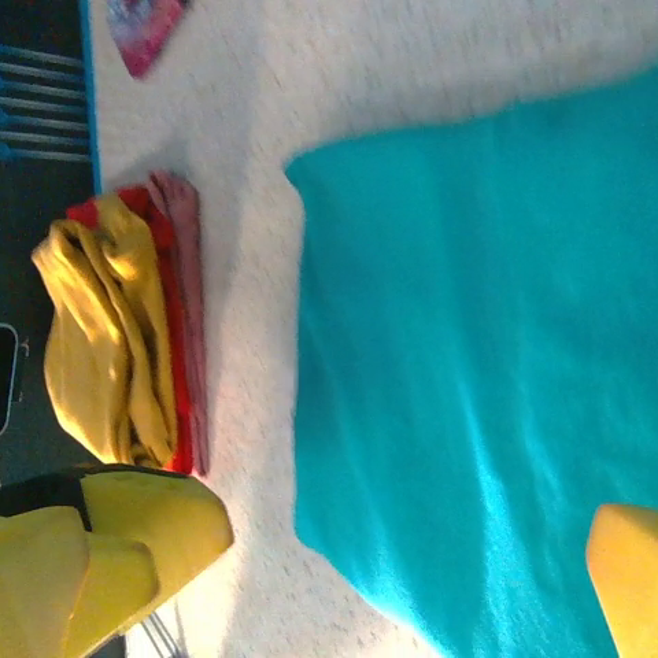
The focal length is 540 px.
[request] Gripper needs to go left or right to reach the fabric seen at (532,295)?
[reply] The fabric seen at (532,295)? right.
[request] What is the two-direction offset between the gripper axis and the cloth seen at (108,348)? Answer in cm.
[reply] It's 16.5cm to the left and 11.3cm down.
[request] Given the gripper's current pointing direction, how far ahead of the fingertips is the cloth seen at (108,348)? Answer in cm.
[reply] Looks like 28.2cm.
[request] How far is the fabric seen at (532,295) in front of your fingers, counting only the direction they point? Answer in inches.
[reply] 3.3in.
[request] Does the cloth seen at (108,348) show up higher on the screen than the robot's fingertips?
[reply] Yes.
